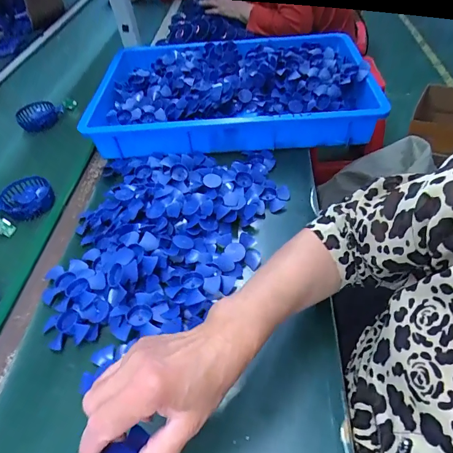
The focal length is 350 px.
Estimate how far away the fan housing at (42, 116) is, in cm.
84.0
